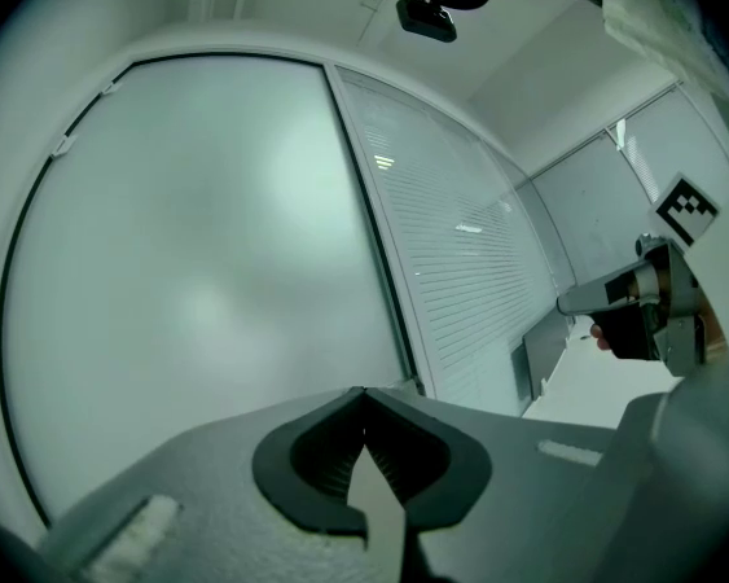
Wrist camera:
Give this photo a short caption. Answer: Gripper facing a frosted glass panel
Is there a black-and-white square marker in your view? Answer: Yes, on the right.
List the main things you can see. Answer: Black gripper jaws, frosted glass panel, window blinds, another gripper-like device, black-and-white marker, white walls, ceiling
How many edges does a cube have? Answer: A cube has twelve edges.
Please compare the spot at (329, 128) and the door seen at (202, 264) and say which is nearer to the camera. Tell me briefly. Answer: That would be the door seen at (202, 264).
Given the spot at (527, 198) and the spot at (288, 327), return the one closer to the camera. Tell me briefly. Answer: It's the spot at (288, 327).
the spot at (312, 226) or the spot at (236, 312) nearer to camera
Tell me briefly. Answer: The spot at (236, 312), I think.
